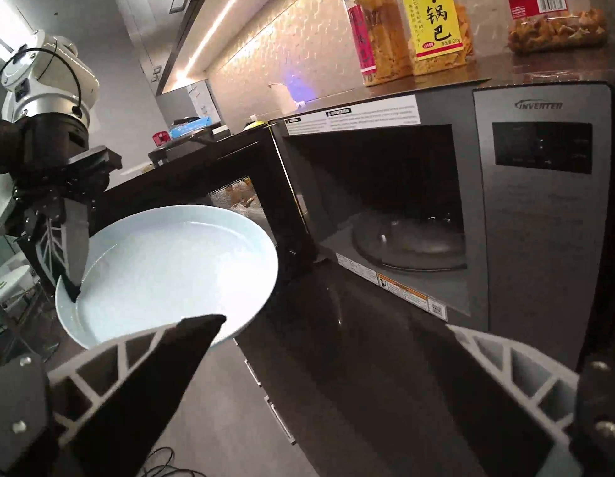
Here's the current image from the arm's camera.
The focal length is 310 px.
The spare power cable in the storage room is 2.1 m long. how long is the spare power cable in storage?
The spare power cable is 2.1 m long.
Is the spot at (457, 69) nearer to the point the photo was taken from than the spot at (159, 32)? Write 1 for yes and 0 for no.
1
Is the spot at (396, 442) less than 160 mm out from the lens? Write 1 for yes and 0 for no.
0
Quick one: the spot at (185, 212) or the spot at (56, 358), which is farther out from the camera?
spot at (56, 358)
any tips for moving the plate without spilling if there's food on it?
Keep it level, hold the rim firmly and move it slowly.
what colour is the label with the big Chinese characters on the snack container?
That label is yellow.
100 mm: is the plate near (171, 268) farther than that from the camera? Write 1 for yes and 0 for no.
1
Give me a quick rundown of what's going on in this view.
A robot arm on the left is gripping a pale round plate near an open microwave on a dark counter. Snack containers sit on top of the microwave, and the camera's own gripper fingers show at the bottom corners.
